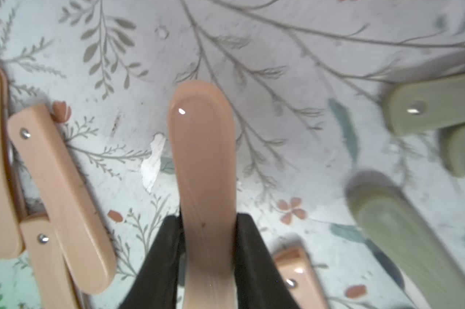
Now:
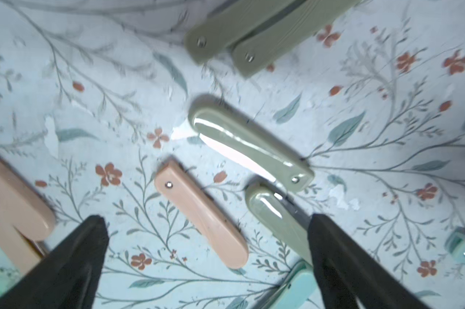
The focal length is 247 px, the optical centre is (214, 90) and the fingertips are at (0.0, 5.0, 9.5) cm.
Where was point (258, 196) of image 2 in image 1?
out of view
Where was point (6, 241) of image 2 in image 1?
[46, 275]
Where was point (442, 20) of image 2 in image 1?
out of view
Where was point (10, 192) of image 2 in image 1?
[78, 217]
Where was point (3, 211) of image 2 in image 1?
[60, 238]
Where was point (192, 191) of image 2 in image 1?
[319, 301]
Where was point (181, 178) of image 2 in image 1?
[311, 279]
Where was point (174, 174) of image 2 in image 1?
[304, 270]
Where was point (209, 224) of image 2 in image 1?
out of view
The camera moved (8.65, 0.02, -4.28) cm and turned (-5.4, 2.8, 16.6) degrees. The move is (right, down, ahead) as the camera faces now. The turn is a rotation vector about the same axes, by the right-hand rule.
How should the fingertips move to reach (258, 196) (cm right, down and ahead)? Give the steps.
Same point in image 1: out of view, so can't triangulate
Depth by eye ≈ 17.5 cm
Right of the camera ≈ 3.2 cm
Down from the camera ≈ 7.1 cm
From the fingertips = (right, down, depth) − fingertips = (3.2, 7.1, 17.5) − (0.0, 5.0, 9.5) = (3.2, 2.1, 8.0) cm
If I closed now, would that point be between the fingertips? no
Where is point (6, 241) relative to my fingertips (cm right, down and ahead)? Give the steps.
Same point in image 1: (46, 275)
Lens distortion: small
With the camera's turn undone = (46, 275) rotated by (5.4, -2.8, -16.6) degrees = (96, 285)
Disparity in x = 96 − 6 = 90 px
Pixels from centre = 96 − 214 = -118 px
Depth = (focal length × move right − pixels from centre × move ahead) / disparity = (247 × 8.65 − (-118) × (-4.28)) / 90 = (2136.55 − 505.04) / 90 = 1631.51 / 90 = 18.1 cm
Right of the camera ≈ -15.2 cm
Down from the camera ≈ 10.5 cm
From the fingertips = (right, down, depth) − fingertips = (-15.2, 10.5, 18.1) − (0.0, 5.0, 9.5) = (-15.2, 5.5, 8.6) cm
If I closed now, would that point be between the fingertips? no
